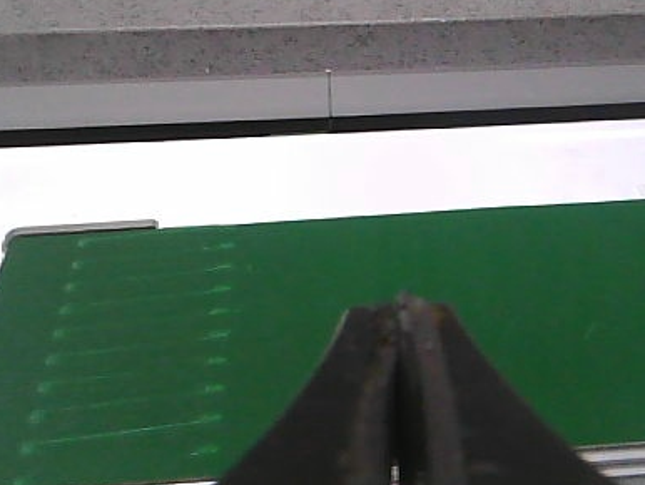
<question>Depth to the spot at (570, 29), please. Round it.</question>
<answer>Approx. 55 centimetres.</answer>
<question>What is the depth value of the spot at (510, 285)? Round it.</question>
<answer>Approx. 41 centimetres.</answer>
<question>So how far away from us is the spot at (475, 422) in this picture? Round it.</question>
<answer>Approx. 8 centimetres.</answer>
<question>is the spot at (395, 198) further away than 30 centimetres from cam
Write 1 for yes and 0 for no.</question>
<answer>1</answer>
<question>depth check: the spot at (14, 377) vs the spot at (528, 435), which is farther</question>
<answer>The spot at (14, 377).</answer>
<question>How far is the spot at (385, 248) from where the picture was taken? Round it.</question>
<answer>Approx. 44 centimetres.</answer>
